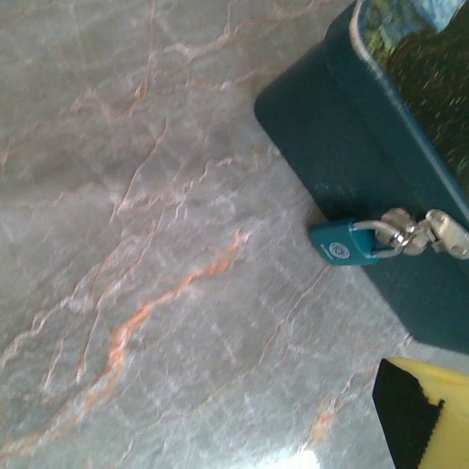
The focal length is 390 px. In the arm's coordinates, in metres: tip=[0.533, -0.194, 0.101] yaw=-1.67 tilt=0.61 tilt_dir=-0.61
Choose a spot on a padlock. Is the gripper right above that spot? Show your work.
Padlock: at (343, 241)
Going straight down, the gripper lands at: (127, 326)
Gap right in the image: about 0.098 m
Gap up in the image: about 0.037 m
Image right, in the arm's axes = (cos(yaw), sin(yaw)) = (cos(-1.67), sin(-1.67)) = (-0.099, -0.995)
Image up, in the arm's axes = (-sin(yaw), cos(yaw)) = (0.995, -0.099)
Move = gap right * image right + gap up * image up = 0.098 * (-0.099, -0.995) + 0.037 * (0.995, -0.099) = (0.027, -0.101) m
New position = tip + move = (0.533, -0.194) + (0.027, -0.101) = (0.560, -0.295) m
Length of the move = sqrt(0.027^2 + (-0.101)^2) = 0.105 m
Lined up (within 0.02 m)? 0.105 >= 0.02, so no
